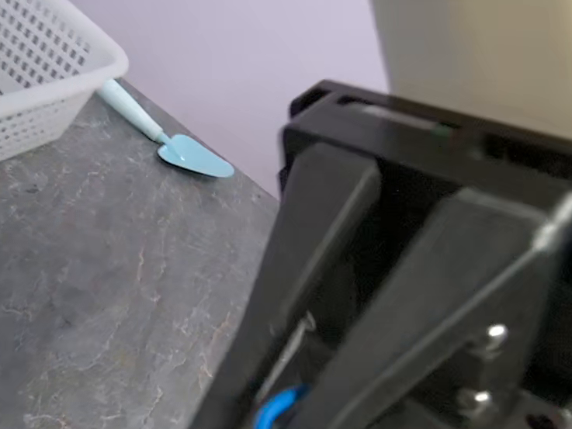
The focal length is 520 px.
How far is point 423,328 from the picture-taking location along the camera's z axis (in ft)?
0.31

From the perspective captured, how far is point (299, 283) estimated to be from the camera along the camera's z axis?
0.11m

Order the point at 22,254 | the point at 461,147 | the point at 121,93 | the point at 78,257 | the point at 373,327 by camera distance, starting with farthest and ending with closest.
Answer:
the point at 121,93
the point at 78,257
the point at 22,254
the point at 461,147
the point at 373,327

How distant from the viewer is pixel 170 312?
1.527 ft

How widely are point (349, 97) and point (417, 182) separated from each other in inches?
1.48

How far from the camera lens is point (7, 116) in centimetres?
37.9

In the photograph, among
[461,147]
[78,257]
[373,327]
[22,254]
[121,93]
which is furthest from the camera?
[121,93]

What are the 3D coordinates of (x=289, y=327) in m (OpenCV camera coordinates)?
(0.001, 0.022, 0.105)

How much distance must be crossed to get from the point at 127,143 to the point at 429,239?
0.56 meters

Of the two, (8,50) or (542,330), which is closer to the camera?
(542,330)

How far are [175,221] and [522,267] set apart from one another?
0.49m

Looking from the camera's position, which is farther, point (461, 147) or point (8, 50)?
point (8, 50)

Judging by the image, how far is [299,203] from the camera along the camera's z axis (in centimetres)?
11.9

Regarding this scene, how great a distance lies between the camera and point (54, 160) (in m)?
0.52

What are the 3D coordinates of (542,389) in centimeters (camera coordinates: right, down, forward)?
(6.0, 3.9, 12.3)

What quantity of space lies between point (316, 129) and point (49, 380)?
31.6 cm

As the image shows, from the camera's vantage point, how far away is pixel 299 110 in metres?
0.15

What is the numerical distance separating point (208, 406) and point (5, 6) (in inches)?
22.13

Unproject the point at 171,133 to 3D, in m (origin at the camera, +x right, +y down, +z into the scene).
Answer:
(-0.146, -0.091, 0.671)

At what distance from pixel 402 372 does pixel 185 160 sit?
1.829 ft

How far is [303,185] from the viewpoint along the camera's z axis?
0.397 feet

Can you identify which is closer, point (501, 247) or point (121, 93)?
point (501, 247)

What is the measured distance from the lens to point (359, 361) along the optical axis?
0.307 ft
